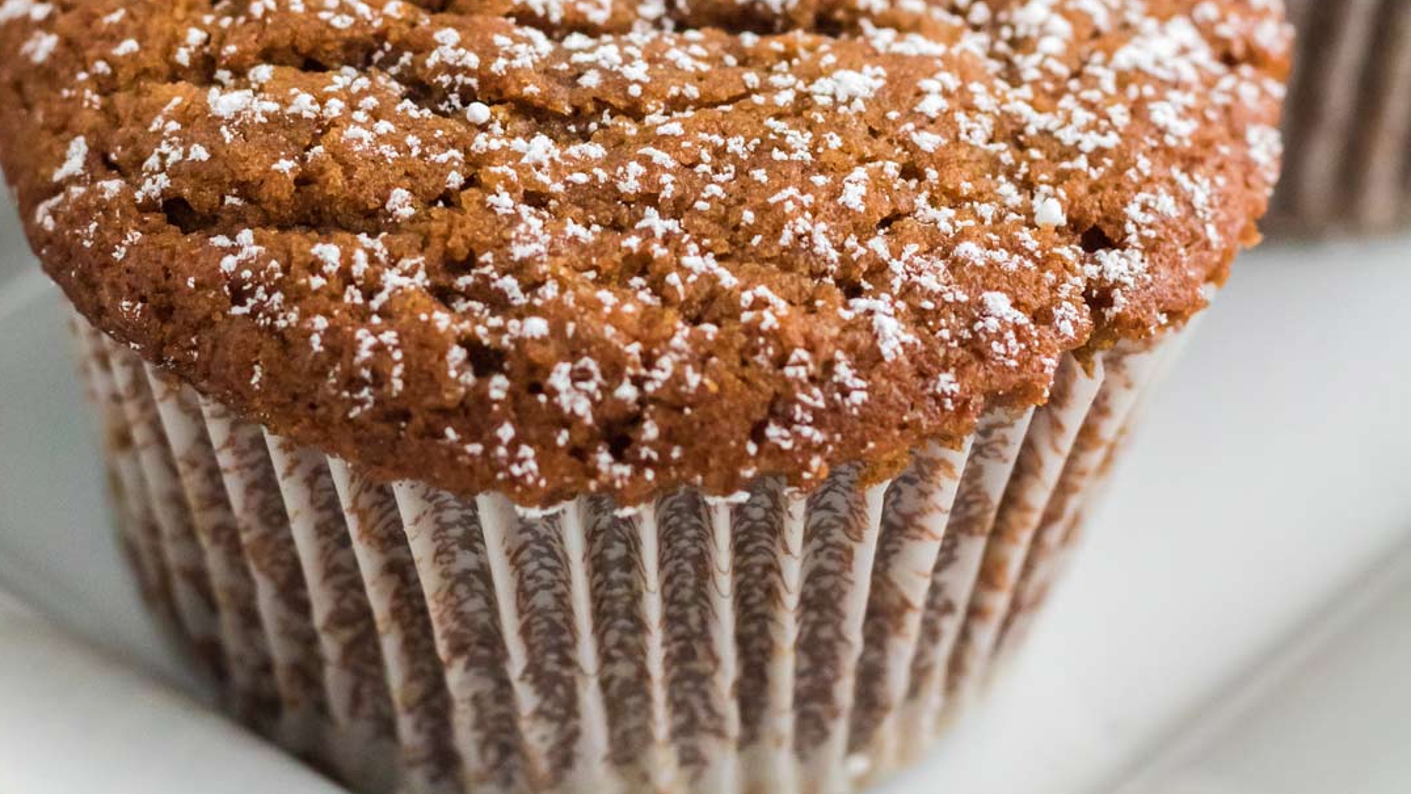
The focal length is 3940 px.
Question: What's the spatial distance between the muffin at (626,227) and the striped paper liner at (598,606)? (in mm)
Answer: ~24 mm

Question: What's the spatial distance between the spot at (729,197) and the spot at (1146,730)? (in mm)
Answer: ~54 mm

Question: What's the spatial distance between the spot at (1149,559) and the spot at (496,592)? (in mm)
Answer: ~56 mm

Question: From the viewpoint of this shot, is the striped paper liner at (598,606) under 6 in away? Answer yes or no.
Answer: No.

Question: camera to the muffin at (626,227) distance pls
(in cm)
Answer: I'd estimate 22.3 cm.

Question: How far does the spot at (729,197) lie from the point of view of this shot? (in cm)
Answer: 22.4 cm.

